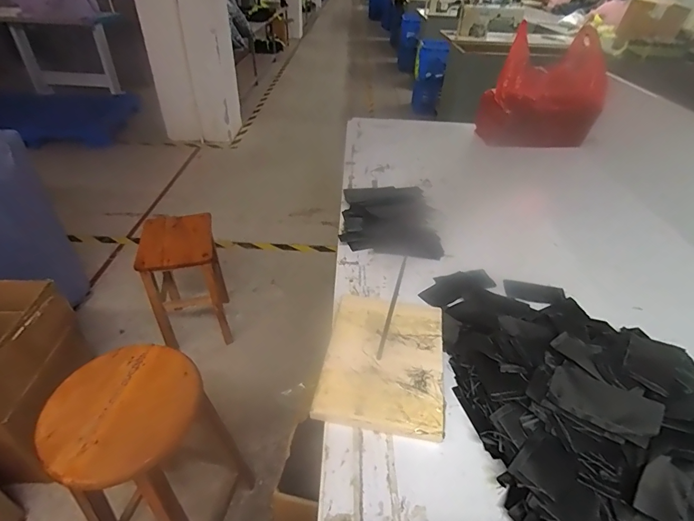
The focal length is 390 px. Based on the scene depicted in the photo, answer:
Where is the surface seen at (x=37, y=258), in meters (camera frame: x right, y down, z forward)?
(-1.080, -0.006, 1.361)

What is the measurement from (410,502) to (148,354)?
629mm

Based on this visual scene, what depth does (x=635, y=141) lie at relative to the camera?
129.0cm

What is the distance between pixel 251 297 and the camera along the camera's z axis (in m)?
1.889

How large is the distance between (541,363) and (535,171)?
1239mm

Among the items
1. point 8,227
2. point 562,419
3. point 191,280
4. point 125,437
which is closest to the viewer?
point 562,419

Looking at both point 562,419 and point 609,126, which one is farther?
point 609,126

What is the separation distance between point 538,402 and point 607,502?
12.0 cm

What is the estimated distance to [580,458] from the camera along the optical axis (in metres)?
0.458

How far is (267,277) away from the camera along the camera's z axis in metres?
1.995

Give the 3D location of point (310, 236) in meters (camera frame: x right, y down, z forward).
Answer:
(-0.207, -0.137, 2.224)

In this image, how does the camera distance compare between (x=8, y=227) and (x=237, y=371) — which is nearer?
(x=8, y=227)

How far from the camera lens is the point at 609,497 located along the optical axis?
1.458 feet

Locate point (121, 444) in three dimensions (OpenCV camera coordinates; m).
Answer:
(-0.398, 0.324, 0.687)

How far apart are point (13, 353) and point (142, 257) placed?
43.4 cm

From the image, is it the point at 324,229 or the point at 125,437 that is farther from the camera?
the point at 324,229

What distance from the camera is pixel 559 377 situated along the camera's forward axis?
51.8cm

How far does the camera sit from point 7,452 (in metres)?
0.944

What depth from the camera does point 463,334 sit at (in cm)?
67.7

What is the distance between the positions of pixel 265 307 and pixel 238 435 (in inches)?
23.36

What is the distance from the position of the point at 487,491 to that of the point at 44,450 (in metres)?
0.736

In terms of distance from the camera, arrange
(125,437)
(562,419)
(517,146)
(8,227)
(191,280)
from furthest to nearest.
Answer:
(191,280), (517,146), (8,227), (125,437), (562,419)

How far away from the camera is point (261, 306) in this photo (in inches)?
72.88
